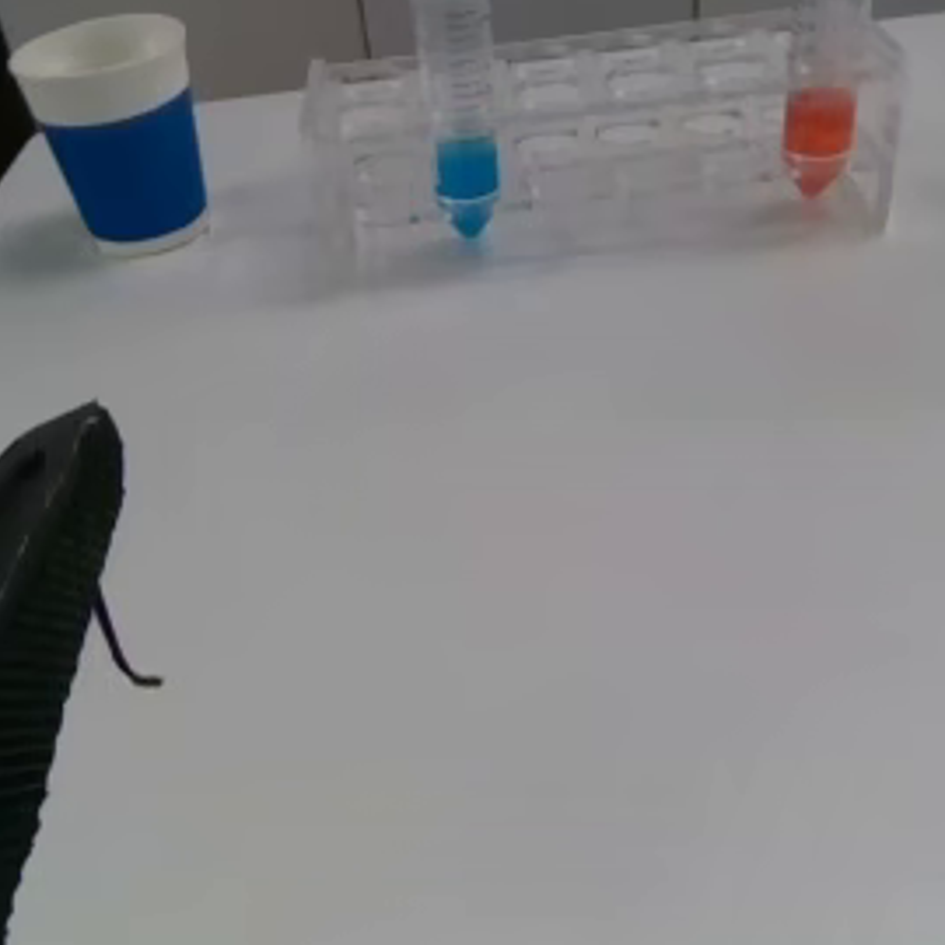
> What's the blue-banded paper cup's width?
approximately 64 millimetres
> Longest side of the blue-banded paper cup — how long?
approximately 108 millimetres
